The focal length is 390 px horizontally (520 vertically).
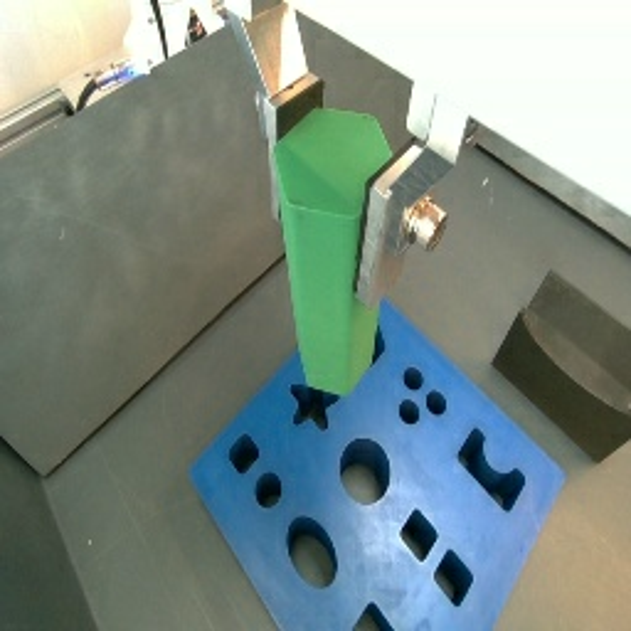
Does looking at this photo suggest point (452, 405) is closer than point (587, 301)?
Yes

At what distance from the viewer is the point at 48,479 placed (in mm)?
384

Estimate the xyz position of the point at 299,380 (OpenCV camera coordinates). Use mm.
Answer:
(-8, 45, 370)

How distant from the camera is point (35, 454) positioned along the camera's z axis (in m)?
0.372

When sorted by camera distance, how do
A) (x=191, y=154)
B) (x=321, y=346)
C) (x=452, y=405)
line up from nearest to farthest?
1. (x=321, y=346)
2. (x=452, y=405)
3. (x=191, y=154)

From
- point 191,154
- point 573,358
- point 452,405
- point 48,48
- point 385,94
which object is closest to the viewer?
point 452,405

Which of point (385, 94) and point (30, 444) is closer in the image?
point (30, 444)

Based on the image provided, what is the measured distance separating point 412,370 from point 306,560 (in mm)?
164

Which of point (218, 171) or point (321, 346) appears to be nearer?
point (321, 346)

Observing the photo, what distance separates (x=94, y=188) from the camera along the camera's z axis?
387mm

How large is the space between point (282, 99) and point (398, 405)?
0.876 feet

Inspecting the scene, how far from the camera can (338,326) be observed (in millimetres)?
159

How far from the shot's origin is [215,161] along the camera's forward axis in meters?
0.447

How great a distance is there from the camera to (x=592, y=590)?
330mm

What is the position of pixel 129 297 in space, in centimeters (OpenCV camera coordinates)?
(-19.0, -1.7, 40.9)

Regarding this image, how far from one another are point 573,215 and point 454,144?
55.0 centimetres

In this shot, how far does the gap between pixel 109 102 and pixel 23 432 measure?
0.259 metres

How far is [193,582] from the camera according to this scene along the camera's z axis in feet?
1.118

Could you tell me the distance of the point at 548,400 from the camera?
389mm

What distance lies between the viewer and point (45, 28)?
708 mm

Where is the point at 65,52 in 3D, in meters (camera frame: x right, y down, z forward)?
(-0.472, -0.388, 0.744)

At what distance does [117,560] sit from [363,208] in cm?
35.6

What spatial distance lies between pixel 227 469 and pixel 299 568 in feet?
0.302
